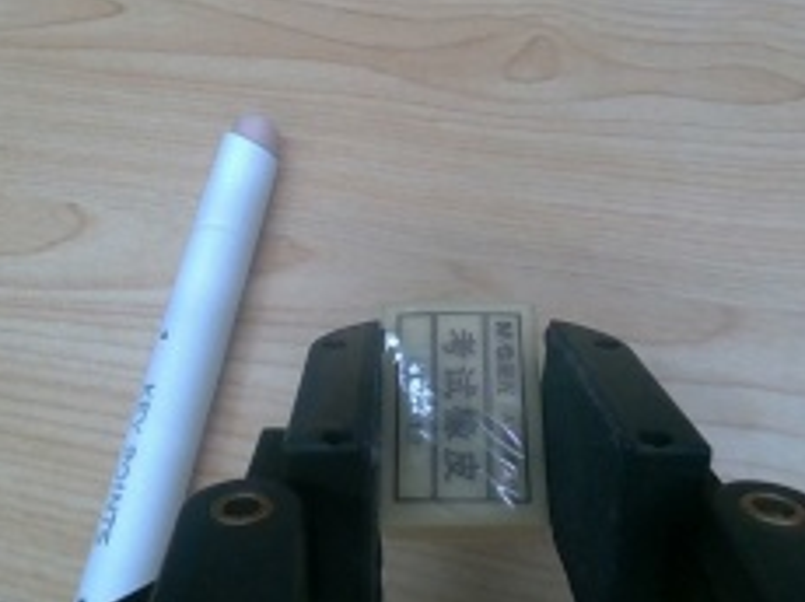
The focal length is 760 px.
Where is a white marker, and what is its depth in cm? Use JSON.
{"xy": [173, 400], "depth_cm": 13.2}
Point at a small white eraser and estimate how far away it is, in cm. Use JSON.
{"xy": [463, 414], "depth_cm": 10.7}
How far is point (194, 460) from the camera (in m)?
0.133
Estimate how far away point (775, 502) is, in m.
0.072
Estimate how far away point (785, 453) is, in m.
0.129
